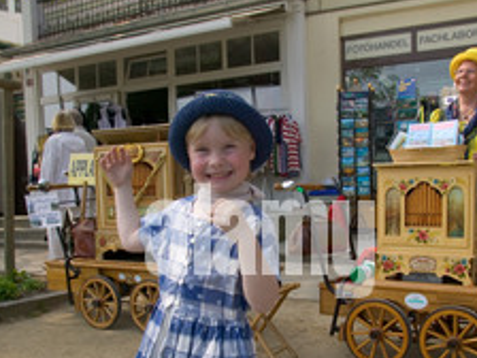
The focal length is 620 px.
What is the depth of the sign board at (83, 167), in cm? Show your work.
Edge pixels: (81, 153), (81, 187)
True size ≈ 31.3 cm
Size in the image = 187 - 153 = 34 px
Distance from the camera = focal length * true size / size in the image = 620 * 31.3 / 34 = 570.8 cm
